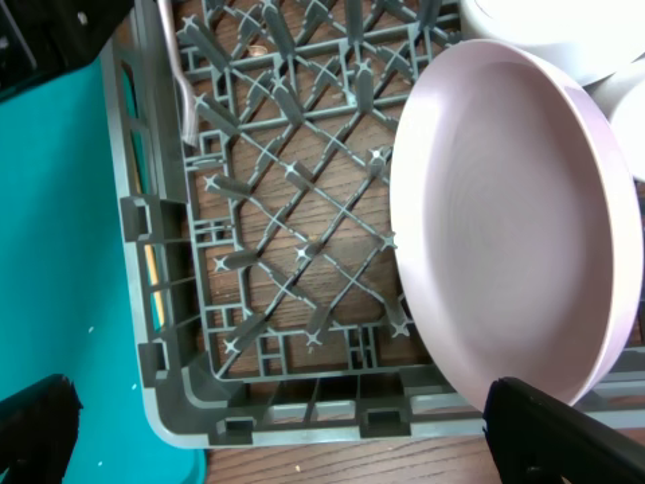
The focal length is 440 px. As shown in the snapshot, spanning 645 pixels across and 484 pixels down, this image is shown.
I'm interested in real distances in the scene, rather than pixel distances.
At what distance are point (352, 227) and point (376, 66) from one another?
0.416 feet

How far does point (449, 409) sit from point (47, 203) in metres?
0.373

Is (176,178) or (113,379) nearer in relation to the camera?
(176,178)

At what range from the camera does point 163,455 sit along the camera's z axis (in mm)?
373

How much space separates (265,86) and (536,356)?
0.877 feet

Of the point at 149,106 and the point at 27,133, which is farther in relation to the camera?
the point at 27,133

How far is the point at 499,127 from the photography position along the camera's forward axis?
22.5 cm

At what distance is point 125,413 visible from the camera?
1.232 feet

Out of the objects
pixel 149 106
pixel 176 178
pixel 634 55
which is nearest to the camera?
pixel 634 55

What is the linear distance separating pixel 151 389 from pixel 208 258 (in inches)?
4.79

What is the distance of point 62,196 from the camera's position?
37.7 centimetres

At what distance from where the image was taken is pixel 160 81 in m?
0.326

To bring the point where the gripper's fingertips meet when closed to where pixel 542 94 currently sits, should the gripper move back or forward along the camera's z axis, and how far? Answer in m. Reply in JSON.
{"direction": "forward", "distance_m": 0.094}

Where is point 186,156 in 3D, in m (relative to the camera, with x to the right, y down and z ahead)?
(-0.113, -0.071, 0.352)

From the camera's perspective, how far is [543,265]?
213 mm

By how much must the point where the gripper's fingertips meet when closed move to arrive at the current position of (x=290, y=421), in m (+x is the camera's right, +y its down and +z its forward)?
(-0.012, 0.082, 0.187)

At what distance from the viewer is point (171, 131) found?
13.20 inches

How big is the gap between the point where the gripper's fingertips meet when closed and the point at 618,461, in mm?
59

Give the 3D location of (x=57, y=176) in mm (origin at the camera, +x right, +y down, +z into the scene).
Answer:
(-244, -60, 377)

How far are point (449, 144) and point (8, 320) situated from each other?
1.355ft

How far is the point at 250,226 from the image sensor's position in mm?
359

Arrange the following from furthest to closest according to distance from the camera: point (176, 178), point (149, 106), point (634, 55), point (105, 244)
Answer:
point (105, 244) > point (176, 178) > point (149, 106) > point (634, 55)

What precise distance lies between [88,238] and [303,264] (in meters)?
0.198

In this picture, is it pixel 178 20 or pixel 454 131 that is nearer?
pixel 454 131

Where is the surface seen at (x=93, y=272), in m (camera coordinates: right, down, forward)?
(-0.207, 0.027, 0.375)

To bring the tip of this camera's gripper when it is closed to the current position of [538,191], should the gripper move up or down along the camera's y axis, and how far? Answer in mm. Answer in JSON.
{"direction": "up", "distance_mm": 58}

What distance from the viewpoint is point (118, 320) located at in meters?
0.374
